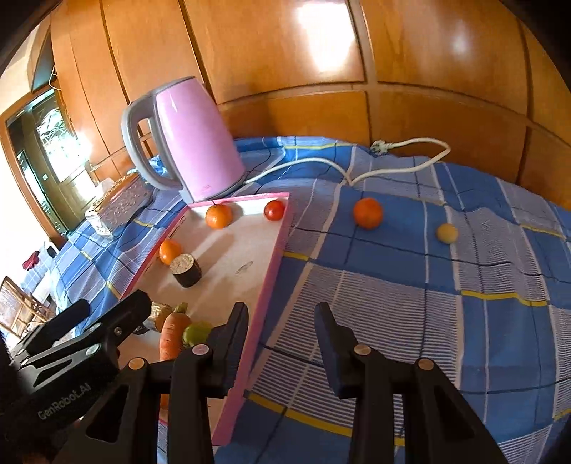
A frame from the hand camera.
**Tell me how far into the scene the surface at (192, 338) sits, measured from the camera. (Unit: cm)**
16.8 centimetres

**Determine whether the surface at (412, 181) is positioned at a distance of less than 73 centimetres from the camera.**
Yes

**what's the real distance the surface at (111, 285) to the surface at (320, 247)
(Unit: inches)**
13.2 inches

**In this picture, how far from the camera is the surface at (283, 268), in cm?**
24.6 centimetres

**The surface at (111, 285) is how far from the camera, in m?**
0.283 metres

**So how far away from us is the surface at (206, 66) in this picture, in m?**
0.387 metres

